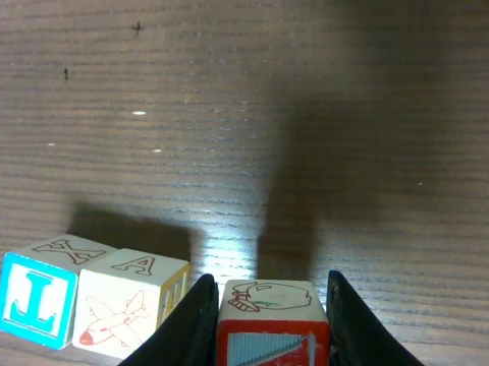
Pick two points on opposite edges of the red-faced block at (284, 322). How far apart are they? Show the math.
Actual span ~ 2.5 cm
Edges: (218, 322), (327, 322)
Span in pixels = 327 - 218 = 109 px
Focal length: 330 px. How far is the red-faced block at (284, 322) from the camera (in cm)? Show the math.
Depth = focal length * actual span / span in pixels = 330 * 2.5 / 109 = 7.6 cm
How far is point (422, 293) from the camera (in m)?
0.129
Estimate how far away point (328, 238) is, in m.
0.133
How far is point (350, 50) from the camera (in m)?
0.128
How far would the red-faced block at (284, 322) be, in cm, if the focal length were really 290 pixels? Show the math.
Depth = focal length * actual span / span in pixels = 290 * 2.5 / 109 = 6.7 cm
